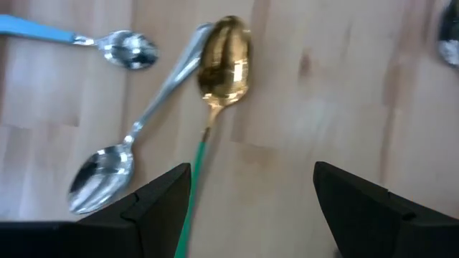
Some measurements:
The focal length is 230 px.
**Suppose the photo is turned upside down. Does the silver spoon at (102, 178) end up nearer the bottom than the gold spoon at (224, 74)? Answer in JSON.**
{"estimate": "no"}

**If the arm must approach the gold spoon at (224, 74) from the side without crossing over the silver spoon at (102, 178) in the image, should it come from the left or right? Answer in JSON.**
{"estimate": "right"}

**If someone looked at this image through the back of the sheet, on which side of the silver spoon at (102, 178) would they see the gold spoon at (224, 74), left or right? Answer in JSON.**
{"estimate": "left"}

